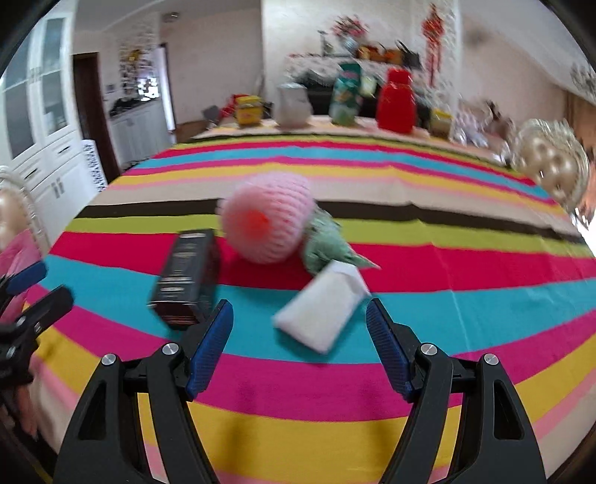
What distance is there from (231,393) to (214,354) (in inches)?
2.45

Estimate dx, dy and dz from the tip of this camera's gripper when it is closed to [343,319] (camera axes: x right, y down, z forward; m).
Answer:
(0.029, 0.014, 0.023)

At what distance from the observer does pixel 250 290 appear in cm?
19.0

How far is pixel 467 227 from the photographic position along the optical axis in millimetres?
253

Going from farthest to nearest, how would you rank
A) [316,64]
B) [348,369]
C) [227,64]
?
1. [227,64]
2. [316,64]
3. [348,369]

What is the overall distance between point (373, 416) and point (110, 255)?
320 mm

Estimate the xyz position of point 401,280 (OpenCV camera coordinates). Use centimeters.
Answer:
(9.3, 3.1, 19.5)

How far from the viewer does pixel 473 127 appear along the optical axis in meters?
2.063

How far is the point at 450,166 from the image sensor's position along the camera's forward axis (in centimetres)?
43.1

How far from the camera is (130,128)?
217.0cm

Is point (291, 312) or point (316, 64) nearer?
point (291, 312)

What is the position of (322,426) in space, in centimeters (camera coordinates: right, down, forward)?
(1.3, 10.7, 10.5)

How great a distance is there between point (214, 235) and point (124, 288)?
4.57 inches

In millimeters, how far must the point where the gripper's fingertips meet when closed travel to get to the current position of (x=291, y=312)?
22

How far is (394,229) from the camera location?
0.823 ft

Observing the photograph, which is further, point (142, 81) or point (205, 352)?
point (142, 81)

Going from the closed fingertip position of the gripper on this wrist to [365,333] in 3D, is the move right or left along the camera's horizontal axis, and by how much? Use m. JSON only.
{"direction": "right", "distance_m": 0.048}

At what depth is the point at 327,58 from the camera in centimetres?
170.0

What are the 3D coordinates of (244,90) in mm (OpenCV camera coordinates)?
(-866, -2464, 2951)

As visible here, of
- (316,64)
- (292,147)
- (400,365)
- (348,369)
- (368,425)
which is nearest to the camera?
(400,365)

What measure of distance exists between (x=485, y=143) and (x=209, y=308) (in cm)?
313.5

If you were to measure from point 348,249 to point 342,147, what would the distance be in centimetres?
37.6

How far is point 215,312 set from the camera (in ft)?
0.329

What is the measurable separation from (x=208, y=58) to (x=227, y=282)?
4082 mm

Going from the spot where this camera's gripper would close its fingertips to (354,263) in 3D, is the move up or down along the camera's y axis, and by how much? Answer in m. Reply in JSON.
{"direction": "up", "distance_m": 0.023}

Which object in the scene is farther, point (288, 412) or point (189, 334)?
point (288, 412)

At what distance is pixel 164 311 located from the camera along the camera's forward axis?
13.7cm
